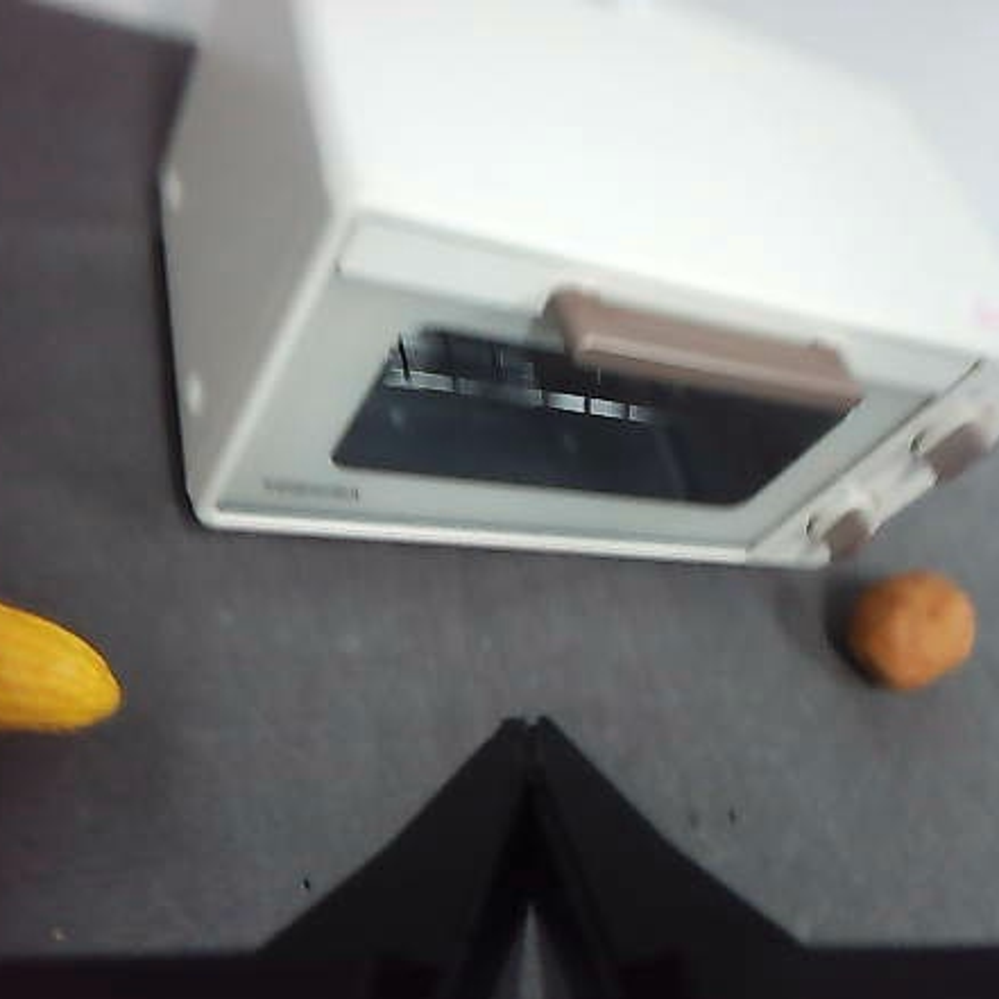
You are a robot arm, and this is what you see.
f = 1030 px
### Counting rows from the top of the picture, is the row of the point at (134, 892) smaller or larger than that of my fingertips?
larger

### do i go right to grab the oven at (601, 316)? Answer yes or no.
yes

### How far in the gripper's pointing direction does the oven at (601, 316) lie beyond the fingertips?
0.246 m

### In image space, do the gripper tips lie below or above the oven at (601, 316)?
below

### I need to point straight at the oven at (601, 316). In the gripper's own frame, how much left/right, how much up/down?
right 0.024 m and up 0.022 m

